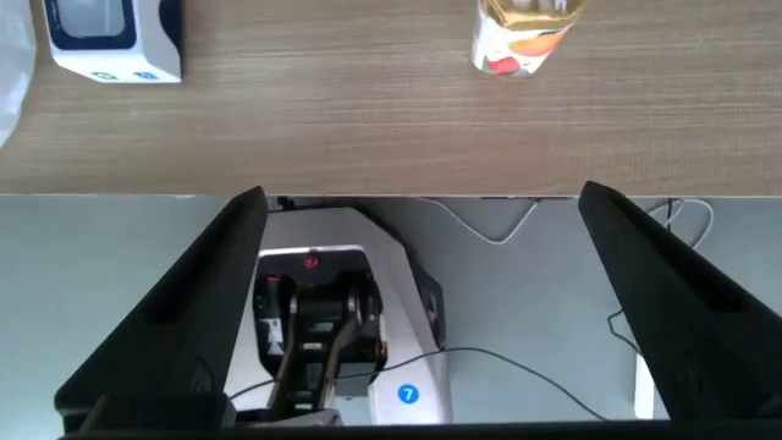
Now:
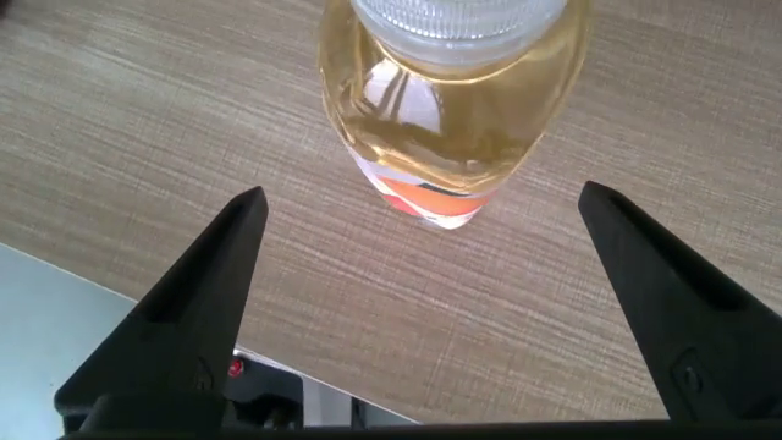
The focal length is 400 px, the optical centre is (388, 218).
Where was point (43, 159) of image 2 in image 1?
[257, 135]
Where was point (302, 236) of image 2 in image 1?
[439, 116]
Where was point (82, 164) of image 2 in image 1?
[283, 128]
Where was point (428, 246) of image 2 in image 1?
[518, 92]
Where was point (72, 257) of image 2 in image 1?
[305, 184]
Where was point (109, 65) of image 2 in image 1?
[268, 60]
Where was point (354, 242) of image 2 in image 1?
[472, 107]
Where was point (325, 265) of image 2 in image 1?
[460, 128]
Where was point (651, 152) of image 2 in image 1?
out of view
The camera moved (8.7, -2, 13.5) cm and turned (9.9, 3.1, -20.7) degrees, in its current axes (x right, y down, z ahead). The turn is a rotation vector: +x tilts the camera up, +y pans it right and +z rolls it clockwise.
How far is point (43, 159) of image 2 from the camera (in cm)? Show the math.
Match in image 1: (257, 135)
Lens distortion: small
Corrected for the turn = (257, 135) rotated by (-9.9, -3.1, 20.7) degrees = (263, 159)
Disparity in x = 263 − 43 = 220 px
Pixels from centre = 263 − 388 = -125 px
Depth = (focal length × move right − pixels from centre × move ahead) / disparity = (400 × 8.7 − (-125) × 13.5) / 220 = (3480 − (-1687.5)) / 220 = 5167.5 / 220 = 23.5 cm
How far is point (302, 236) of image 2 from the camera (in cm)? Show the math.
Match in image 1: (439, 116)
Lens distortion: small
Corrected for the turn = (439, 116) rotated by (-9.9, -3.1, 20.7) degrees = (436, 206)
Disparity in x = 436 − 302 = 134 px
Pixels from centre = 436 − 388 = 48 px
Depth = (focal length × move right − pixels from centre × move ahead) / disparity = (400 × 8.7 − 48 × 13.5) / 134 = (3480 − 648) / 134 = 2832 / 134 = 21.1 cm
